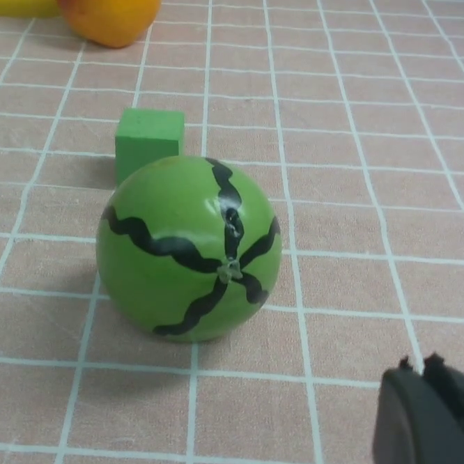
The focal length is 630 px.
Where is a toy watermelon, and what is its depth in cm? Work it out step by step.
Location: (188, 230)
Edge pixels: (183, 340), (194, 157)
Apparent span = sqrt((194 - 183)**2 + (340 - 157)**2) = 183 px
True span ~ 7.3 cm
Distance = focal length * true span / apparent span = 630 * 7.3 / 183 = 25.1 cm
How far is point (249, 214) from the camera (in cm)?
23.7
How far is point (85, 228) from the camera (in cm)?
33.8
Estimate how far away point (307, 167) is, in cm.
38.4
